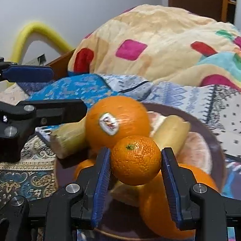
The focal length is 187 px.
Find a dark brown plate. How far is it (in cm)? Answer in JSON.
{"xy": [212, 146], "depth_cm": 20.5}
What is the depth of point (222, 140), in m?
0.234
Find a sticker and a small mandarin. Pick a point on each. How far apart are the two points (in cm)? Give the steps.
Sticker: at (107, 124), depth ≈ 15.7 cm
Small mandarin: at (135, 159), depth ≈ 10.6 cm
Offset in the image plane ≈ 2.9 cm
Depth offset = 15.7 - 10.6 = 5.1 cm
Distance = √(offset in the image plane² + depth offset²) = √(2.9² + 5.1²) = 5.9 cm
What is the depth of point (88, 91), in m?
0.337
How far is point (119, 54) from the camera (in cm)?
57.5
